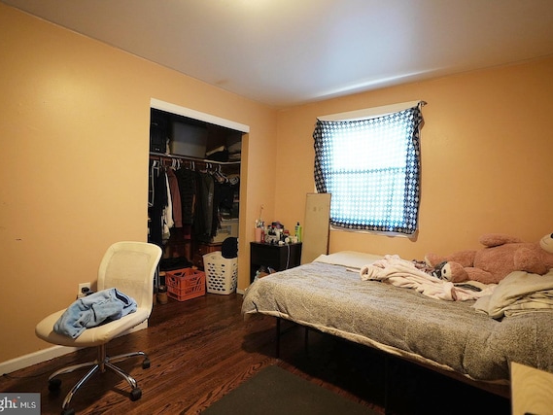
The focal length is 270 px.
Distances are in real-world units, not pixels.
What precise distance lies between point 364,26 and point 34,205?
8.74 feet

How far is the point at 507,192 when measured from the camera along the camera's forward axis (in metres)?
2.33

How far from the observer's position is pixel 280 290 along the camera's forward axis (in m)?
2.02

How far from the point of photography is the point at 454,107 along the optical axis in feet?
8.46

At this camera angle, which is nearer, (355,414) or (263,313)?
(355,414)

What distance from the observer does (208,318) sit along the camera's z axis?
111 inches

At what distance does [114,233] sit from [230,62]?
1843 millimetres

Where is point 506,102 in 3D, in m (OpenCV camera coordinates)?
(2.01, -0.92, 2.34)

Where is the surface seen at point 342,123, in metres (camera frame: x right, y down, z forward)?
(0.78, -0.99, 3.22)

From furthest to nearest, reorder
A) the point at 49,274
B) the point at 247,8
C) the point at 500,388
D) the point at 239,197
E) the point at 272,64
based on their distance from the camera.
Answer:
the point at 239,197
the point at 272,64
the point at 49,274
the point at 247,8
the point at 500,388

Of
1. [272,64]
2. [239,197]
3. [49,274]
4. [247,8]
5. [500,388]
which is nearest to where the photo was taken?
[500,388]

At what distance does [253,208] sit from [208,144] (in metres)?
1.48

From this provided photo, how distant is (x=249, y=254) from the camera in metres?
3.58

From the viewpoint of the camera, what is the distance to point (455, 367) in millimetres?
1301

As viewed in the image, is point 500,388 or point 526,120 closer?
point 500,388

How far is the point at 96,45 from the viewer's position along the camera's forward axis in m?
2.24

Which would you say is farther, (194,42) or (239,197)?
(239,197)

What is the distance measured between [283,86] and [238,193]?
5.49 feet

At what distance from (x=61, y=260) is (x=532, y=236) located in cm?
379

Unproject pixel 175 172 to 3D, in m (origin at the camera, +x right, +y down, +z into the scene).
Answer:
(-1.29, -0.45, 3.55)

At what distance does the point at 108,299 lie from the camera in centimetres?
173

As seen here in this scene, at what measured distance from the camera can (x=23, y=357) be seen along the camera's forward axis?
1976mm

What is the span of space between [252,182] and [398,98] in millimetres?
1931
